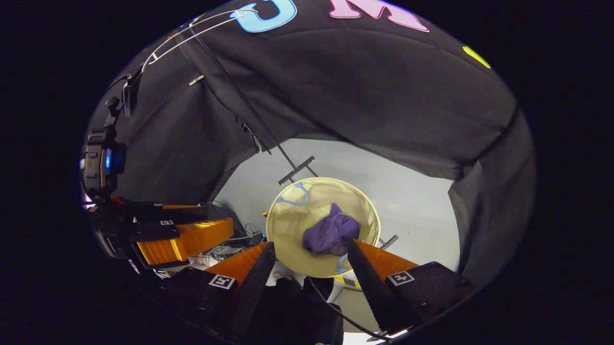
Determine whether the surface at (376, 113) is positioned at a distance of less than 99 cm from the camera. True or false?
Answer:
true
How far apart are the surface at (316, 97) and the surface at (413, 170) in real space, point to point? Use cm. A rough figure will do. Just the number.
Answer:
71
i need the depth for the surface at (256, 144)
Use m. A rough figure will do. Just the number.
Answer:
1.16
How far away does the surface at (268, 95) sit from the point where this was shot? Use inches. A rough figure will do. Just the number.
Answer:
30
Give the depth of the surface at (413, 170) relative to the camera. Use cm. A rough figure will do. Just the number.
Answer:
76
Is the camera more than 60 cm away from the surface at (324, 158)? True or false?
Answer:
true
